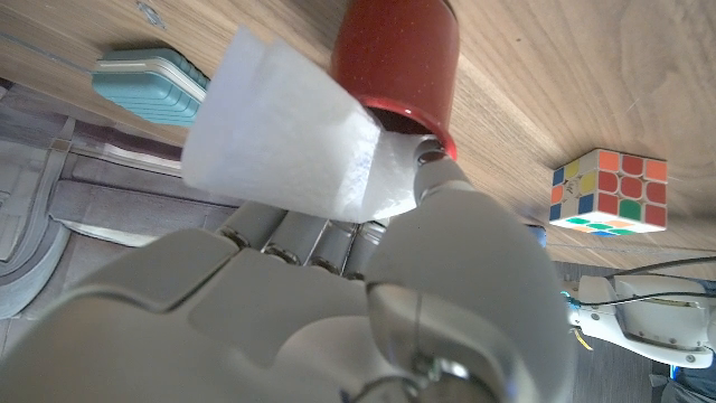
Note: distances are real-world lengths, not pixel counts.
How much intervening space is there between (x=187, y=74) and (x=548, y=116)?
33.5 centimetres

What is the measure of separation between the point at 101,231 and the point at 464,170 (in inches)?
29.02

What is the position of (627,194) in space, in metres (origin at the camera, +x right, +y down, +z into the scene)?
(0.222, -0.012, 0.206)

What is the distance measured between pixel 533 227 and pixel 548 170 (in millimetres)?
241

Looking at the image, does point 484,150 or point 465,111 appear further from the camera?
point 484,150

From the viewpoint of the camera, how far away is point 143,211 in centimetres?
58.1

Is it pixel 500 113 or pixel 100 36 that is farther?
pixel 100 36

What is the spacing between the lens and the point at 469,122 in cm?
23.2

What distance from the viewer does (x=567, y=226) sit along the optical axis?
251 millimetres

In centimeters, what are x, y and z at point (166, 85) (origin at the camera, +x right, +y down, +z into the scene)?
(-18.5, -10.9, 23.8)

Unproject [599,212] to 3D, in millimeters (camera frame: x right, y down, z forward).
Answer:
(197, 2, 205)

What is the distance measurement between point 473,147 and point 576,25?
5.53 inches

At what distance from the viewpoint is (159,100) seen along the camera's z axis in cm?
24.4

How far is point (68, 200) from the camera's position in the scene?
0.517 m

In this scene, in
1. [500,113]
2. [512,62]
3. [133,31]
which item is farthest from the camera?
[133,31]

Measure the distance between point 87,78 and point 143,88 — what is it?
24.1 cm

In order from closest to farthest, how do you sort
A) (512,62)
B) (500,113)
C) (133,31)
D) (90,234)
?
(512,62) < (500,113) < (133,31) < (90,234)

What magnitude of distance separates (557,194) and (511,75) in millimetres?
145

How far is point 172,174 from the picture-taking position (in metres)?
0.610

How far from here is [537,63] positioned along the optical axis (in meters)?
0.158

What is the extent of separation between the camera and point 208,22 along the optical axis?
0.199 meters

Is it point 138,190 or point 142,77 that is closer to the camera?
point 142,77

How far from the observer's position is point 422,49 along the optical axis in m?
0.112
